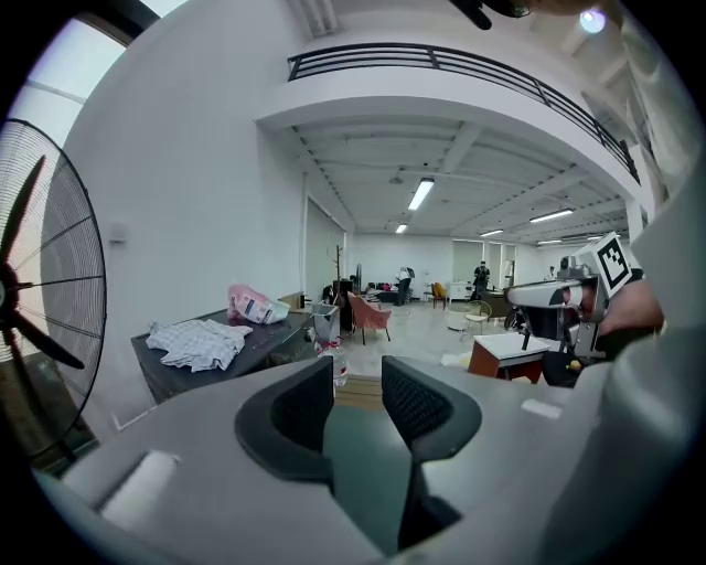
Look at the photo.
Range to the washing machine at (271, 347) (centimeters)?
42.5 centimeters
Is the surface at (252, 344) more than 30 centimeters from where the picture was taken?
yes
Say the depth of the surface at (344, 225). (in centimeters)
451.0 centimeters
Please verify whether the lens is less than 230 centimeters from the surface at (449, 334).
no
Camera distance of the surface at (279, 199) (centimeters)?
156.6 centimeters
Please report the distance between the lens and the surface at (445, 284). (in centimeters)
489.2 centimeters
